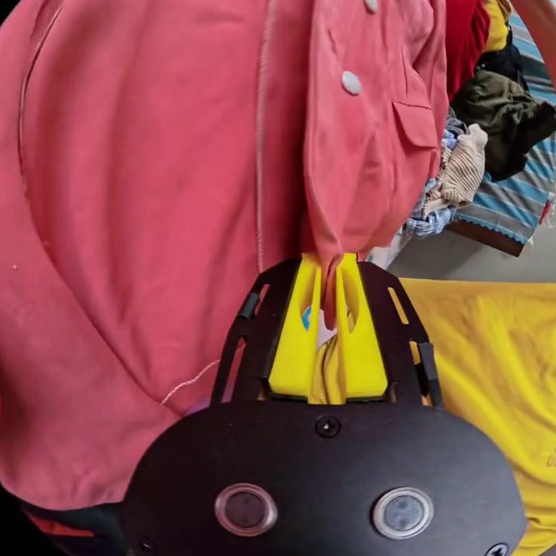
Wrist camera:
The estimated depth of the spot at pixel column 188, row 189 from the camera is 10.3 cm.
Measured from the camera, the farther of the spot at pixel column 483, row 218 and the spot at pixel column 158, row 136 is the spot at pixel column 483, row 218.
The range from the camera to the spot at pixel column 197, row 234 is 11.8 cm.
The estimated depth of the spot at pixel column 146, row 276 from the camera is 10.6 cm.
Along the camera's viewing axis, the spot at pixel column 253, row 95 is 9.9 cm out.
